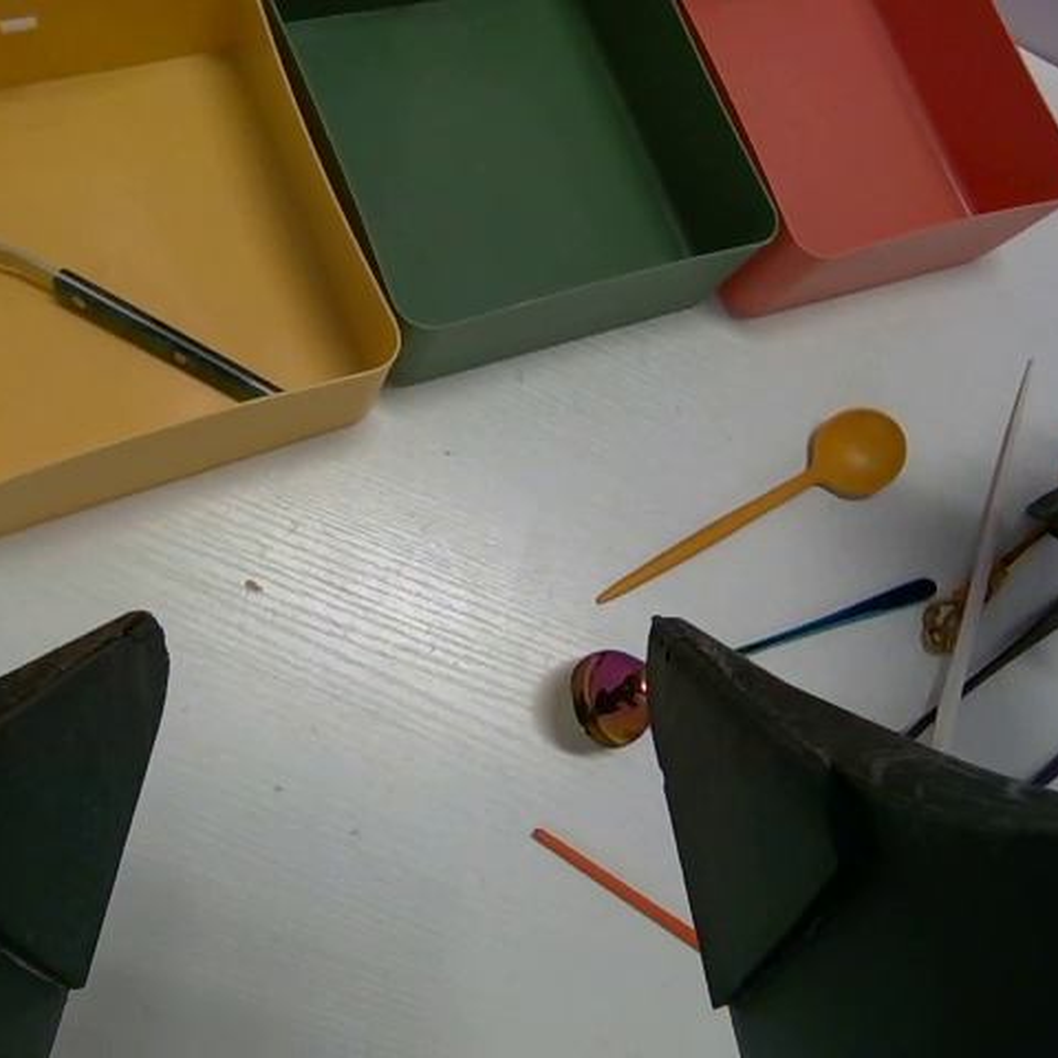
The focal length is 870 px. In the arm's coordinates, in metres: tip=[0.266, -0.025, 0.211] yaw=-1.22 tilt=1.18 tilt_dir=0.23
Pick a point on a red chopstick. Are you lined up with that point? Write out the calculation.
Red chopstick: at (673, 924)
Going straight down, the gripper lands at: (287, 720)
Offset right in the picture: about 0.159 m
Offset up in the picture: about -0.080 m
Picture right, in the arm's axes = (cos(yaw), sin(yaw)) = (cos(-1.22), sin(-1.22)) = (0.344, -0.939)
Picture up, in the arm's axes = (-sin(yaw), cos(yaw)) = (0.939, 0.344)
Move = offset right * picture right + offset up * picture up = 0.159 * (0.344, -0.939) + (-0.080) * (0.939, 0.344) = (-0.020, -0.177) m
New position = tip + move = (0.266, -0.025) + (-0.020, -0.177) = (0.246, -0.202) m
Distance to move = sqrt((-0.020)^2 + (-0.177)^2) = 0.178 m
Lined up (within 0.02 m)? 0.178 >= 0.02, so no
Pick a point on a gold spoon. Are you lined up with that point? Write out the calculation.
Gold spoon: at (858, 446)
Going straight down, the gripper lands at: (287, 720)
Offset right in the picture: about 0.266 m
Offset up in the picture: about 0.133 m
Picture right, in the arm's axes = (cos(yaw), sin(yaw)) = (cos(-1.22), sin(-1.22)) = (0.344, -0.939)
Picture up, in the arm's axes = (-sin(yaw), cos(yaw)) = (0.939, 0.344)
Move = offset right * picture right + offset up * picture up = 0.266 * (0.344, -0.939) + 0.133 * (0.939, 0.344) = (0.216, -0.204) m
New position = tip + move = (0.266, -0.025) + (0.216, -0.204) = (0.482, -0.229) m
Distance to move = sqrt(0.216^2 + (-0.204)^2) = 0.297 m
Lined up (within 0.02 m)? 0.297 >= 0.02, so no
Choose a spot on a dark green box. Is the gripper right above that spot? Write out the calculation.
Dark green box: at (545, 175)
Going straight down, the gripper lands at: (287, 720)
Offset right in the picture: about 0.112 m
Offset up in the picture: about 0.263 m
Picture right, in the arm's axes = (cos(yaw), sin(yaw)) = (cos(-1.22), sin(-1.22)) = (0.344, -0.939)
Picture up, in the arm's axes = (-sin(yaw), cos(yaw)) = (0.939, 0.344)
Move = offset right * picture right + offset up * picture up = 0.112 * (0.344, -0.939) + 0.263 * (0.939, 0.344) = (0.285, -0.015) m
New position = tip + move = (0.266, -0.025) + (0.285, -0.015) = (0.551, -0.040) m
Distance to move = sqrt(0.285^2 + (-0.015)^2) = 0.285 m
Lined up (within 0.02 m)? 0.285 >= 0.02, so no
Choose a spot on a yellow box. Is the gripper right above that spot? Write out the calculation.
Yellow box: at (113, 137)
Going straight down, the gripper lands at: (287, 720)
Offset right in the picture: about -0.089 m
Offset up in the picture: about 0.250 m
Picture right, in the arm's axes = (cos(yaw), sin(yaw)) = (cos(-1.22), sin(-1.22)) = (0.344, -0.939)
Picture up, in the arm's axes = (-sin(yaw), cos(yaw)) = (0.939, 0.344)
Move = offset right * picture right + offset up * picture up = -0.089 * (0.344, -0.939) + 0.250 * (0.939, 0.344) = (0.204, 0.170) m
New position = tip + move = (0.266, -0.025) + (0.204, 0.170) = (0.470, 0.145) m
Distance to move = sqrt(0.204^2 + 0.170^2) = 0.266 m
Lined up (within 0.02 m)? 0.266 >= 0.02, so no
